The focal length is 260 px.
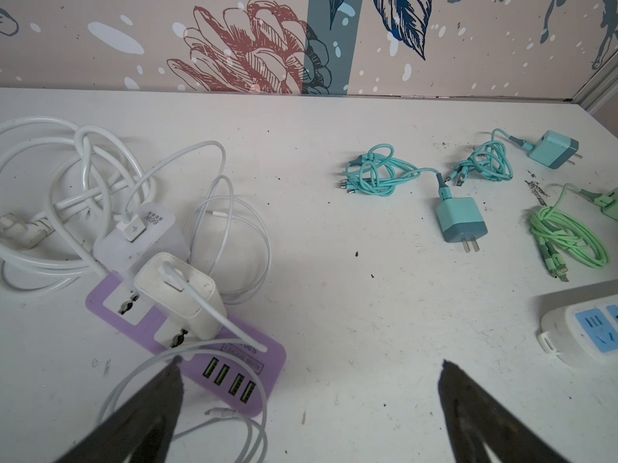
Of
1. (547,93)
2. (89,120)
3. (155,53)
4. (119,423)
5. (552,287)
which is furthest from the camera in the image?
(547,93)

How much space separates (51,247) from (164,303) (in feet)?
0.65

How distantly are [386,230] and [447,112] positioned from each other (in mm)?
304

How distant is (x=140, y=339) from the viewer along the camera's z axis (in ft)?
0.63

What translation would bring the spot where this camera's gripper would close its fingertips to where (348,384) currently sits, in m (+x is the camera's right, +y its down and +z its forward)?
(0.033, 0.073, 0.127)

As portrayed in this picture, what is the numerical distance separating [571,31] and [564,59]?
0.06 meters

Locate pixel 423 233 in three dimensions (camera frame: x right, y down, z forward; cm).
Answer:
(14.0, 0.2, 31.9)

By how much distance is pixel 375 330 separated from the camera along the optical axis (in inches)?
9.81

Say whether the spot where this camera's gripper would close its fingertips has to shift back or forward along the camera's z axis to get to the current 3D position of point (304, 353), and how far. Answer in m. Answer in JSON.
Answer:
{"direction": "forward", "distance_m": 0.135}

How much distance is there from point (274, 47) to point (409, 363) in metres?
0.46

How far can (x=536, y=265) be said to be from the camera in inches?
12.44

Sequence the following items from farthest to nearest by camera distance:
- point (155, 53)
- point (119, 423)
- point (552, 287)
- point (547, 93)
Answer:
point (547, 93) > point (155, 53) > point (552, 287) > point (119, 423)

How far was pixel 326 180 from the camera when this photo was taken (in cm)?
34.3

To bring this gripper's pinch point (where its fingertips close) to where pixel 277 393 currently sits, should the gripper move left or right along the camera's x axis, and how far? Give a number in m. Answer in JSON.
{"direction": "left", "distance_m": 0.025}

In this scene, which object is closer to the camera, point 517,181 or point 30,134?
point 30,134

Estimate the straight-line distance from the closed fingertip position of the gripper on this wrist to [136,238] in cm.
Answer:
15.0

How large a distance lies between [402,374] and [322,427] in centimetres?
8.0

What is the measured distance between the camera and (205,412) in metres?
0.20

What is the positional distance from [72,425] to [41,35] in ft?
1.52

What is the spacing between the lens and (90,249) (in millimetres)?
257

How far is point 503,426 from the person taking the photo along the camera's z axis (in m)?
0.07

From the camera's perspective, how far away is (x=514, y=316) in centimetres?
27.7

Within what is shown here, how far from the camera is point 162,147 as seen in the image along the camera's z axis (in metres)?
0.34

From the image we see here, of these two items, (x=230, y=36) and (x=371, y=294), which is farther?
(x=230, y=36)

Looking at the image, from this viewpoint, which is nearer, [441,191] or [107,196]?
[107,196]

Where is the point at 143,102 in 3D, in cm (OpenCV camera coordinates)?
(-24.2, -17.7, 37.6)

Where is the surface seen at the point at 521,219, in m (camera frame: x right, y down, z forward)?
(0.288, -0.016, 0.354)
